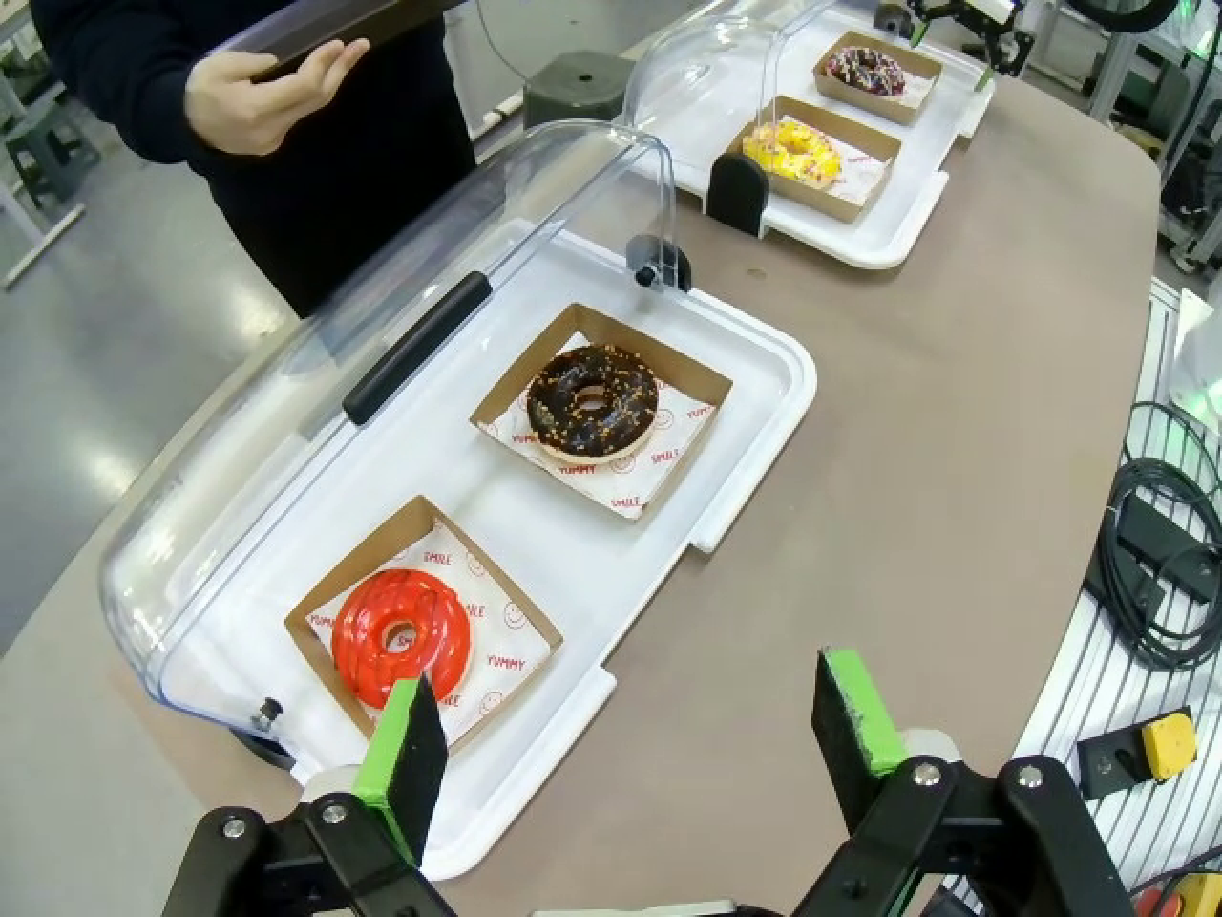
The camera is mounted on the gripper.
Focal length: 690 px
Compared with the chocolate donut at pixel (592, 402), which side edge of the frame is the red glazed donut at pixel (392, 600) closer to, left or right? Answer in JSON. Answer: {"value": "left"}
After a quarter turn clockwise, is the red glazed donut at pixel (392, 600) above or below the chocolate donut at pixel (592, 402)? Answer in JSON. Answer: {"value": "above"}
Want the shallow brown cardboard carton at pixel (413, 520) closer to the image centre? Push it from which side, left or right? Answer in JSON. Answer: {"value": "left"}
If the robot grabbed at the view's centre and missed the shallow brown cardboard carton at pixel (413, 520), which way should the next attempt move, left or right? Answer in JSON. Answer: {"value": "left"}
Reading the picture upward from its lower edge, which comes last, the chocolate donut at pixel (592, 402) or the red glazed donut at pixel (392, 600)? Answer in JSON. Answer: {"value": "the chocolate donut"}
